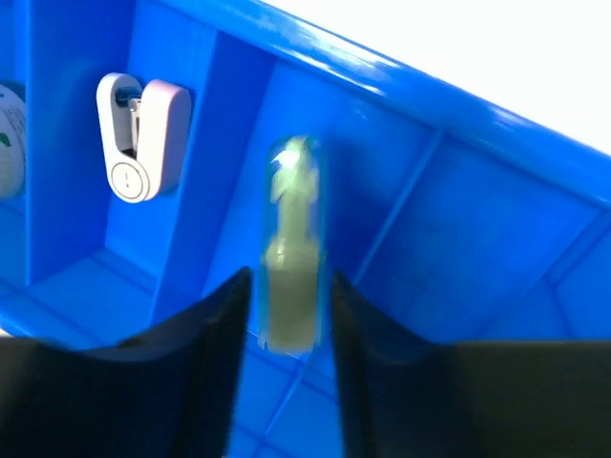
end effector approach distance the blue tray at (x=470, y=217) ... 0.04 m
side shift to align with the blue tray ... right by 0.08 m
